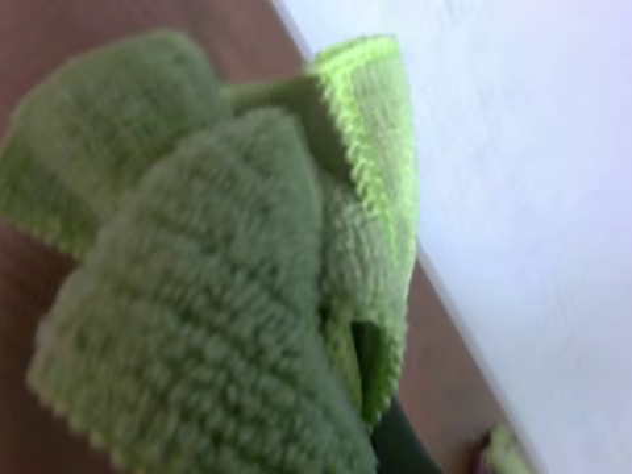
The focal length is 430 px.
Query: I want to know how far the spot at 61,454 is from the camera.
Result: 23.9 centimetres
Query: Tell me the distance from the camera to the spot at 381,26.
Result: 41.0 centimetres
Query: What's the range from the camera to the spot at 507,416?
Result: 80.7 centimetres
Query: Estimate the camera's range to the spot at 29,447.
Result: 22.8 centimetres
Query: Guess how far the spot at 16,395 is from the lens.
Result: 22.7 centimetres
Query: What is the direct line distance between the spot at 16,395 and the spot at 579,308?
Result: 61.2 centimetres
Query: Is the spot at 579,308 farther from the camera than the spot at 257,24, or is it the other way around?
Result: the spot at 579,308
